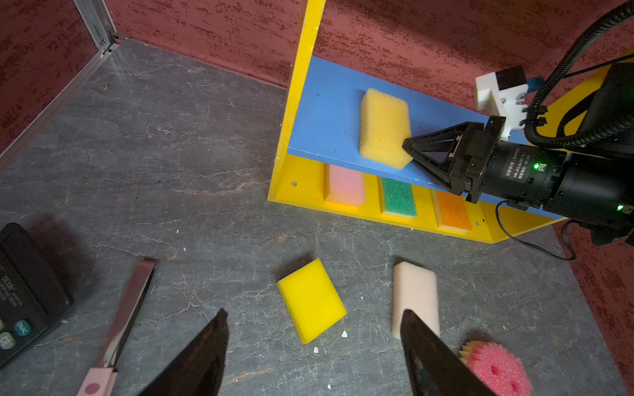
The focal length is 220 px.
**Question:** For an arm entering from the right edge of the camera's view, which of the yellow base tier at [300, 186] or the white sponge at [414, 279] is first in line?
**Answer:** The white sponge

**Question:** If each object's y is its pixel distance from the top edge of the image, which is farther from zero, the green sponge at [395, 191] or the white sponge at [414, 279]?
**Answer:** The white sponge

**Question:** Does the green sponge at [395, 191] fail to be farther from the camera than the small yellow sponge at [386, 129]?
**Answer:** No

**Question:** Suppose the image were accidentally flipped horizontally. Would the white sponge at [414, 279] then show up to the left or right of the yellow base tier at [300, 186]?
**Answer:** Left

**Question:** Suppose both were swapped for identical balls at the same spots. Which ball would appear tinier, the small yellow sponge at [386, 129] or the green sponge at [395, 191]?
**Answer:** The green sponge

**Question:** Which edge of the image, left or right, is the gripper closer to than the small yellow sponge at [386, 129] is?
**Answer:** Left

